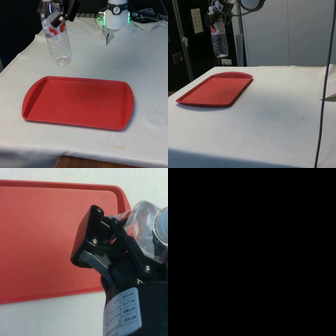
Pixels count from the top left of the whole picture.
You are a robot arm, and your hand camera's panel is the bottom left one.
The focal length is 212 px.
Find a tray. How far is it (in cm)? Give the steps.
Position in the image: (42, 234)
Opposite edges: (63, 183), (63, 295)
Apparent span = 295 - 183 = 112 px
True span ≈ 26.2 cm
Depth = focal length × true span / apparent span = 212 × 26.2 / 112 = 49.6 cm
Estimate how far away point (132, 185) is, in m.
0.56
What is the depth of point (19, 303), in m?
0.48
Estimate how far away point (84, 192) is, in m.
0.52
